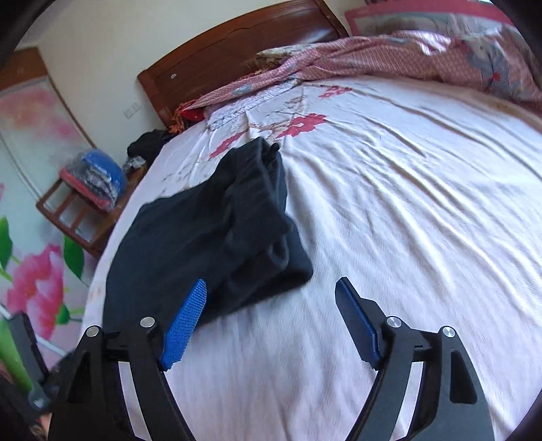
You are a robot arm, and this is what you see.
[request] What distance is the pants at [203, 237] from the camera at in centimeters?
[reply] About 17.4 cm
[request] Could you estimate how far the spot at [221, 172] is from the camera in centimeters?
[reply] About 22.5 cm
